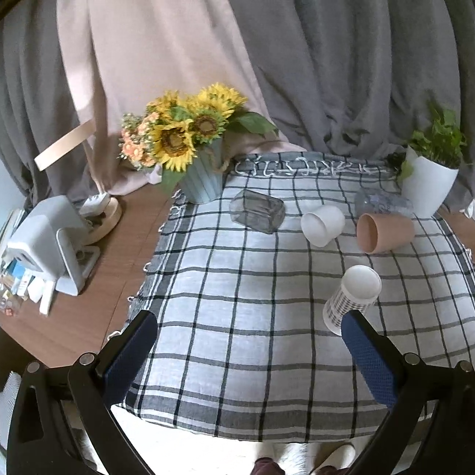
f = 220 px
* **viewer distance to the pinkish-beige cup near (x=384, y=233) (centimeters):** 33
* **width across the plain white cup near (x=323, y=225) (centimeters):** 6
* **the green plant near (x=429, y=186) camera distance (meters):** 0.36
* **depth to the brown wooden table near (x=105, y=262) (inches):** 18
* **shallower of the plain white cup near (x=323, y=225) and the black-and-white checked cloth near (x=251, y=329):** black-and-white checked cloth
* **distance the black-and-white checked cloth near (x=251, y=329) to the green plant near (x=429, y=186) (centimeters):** 47
